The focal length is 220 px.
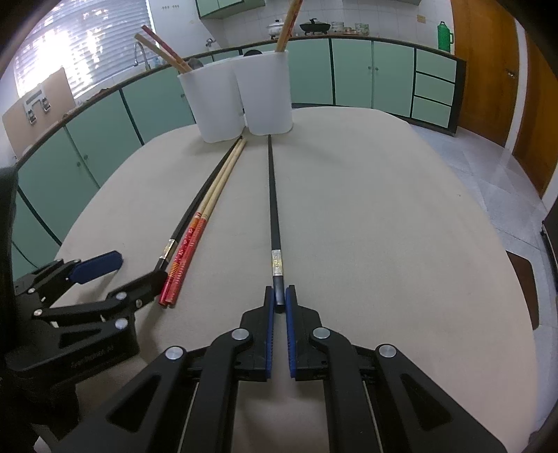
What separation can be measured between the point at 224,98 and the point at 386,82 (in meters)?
1.83

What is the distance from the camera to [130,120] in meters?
0.99

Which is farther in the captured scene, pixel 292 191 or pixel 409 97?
pixel 409 97

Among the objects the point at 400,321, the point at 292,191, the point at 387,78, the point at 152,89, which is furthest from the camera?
the point at 387,78

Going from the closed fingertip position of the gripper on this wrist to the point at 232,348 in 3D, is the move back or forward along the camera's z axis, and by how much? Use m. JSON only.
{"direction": "back", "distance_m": 0.061}

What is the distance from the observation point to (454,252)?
0.12 metres

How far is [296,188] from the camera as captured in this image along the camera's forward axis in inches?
7.50

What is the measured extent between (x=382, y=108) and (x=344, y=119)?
1747 mm

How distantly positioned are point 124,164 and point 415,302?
0.50 meters

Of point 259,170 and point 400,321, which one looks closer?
point 400,321

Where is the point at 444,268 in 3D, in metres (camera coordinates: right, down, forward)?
(0.117, 0.022, 0.117)

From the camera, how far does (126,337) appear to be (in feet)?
0.24

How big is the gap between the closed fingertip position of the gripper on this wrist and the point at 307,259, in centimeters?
3.0

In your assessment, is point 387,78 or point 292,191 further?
point 387,78

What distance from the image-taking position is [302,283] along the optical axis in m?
0.13

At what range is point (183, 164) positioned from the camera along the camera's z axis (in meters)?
0.27

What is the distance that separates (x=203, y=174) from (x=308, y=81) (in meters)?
1.99

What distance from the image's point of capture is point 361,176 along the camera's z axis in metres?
0.19

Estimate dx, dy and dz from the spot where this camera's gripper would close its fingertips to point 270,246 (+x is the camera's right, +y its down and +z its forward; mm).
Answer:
(-7, -30, 23)

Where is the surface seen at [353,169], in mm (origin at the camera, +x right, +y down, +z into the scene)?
(74, -68, 199)

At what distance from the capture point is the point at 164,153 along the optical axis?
31.3cm

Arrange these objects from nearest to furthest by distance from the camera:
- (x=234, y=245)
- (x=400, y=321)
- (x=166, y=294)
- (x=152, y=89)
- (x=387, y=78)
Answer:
1. (x=400, y=321)
2. (x=166, y=294)
3. (x=234, y=245)
4. (x=152, y=89)
5. (x=387, y=78)

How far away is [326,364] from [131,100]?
1.60 m

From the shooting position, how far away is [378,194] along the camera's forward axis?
17.2cm

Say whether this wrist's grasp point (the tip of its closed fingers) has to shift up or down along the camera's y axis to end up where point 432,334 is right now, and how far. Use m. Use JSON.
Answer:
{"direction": "down", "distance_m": 0.021}

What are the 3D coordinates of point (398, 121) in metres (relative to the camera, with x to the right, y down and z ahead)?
(0.205, -0.199, 0.285)

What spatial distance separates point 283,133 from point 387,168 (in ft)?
0.50
